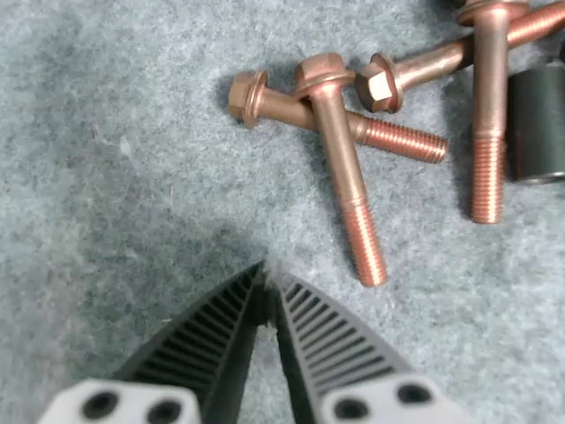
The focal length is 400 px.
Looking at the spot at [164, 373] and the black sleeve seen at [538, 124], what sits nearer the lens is the spot at [164, 373].
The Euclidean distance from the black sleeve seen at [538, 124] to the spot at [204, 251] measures 121 mm.
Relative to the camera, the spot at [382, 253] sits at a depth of 141 mm.
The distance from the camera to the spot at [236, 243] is 145 mm.
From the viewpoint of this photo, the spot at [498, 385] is 133 mm away.
